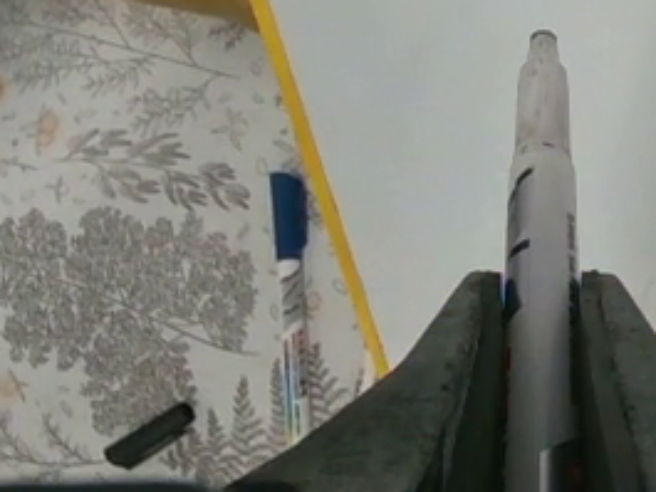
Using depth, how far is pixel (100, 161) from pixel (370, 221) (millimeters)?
Looks like 234 mm.
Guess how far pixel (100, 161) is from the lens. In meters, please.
0.56 m.
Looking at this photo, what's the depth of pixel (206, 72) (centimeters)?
54 cm or so.
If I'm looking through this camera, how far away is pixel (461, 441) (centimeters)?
Close to 9 cm.
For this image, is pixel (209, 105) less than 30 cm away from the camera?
No
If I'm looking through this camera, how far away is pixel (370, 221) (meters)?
It's 0.36 m away.
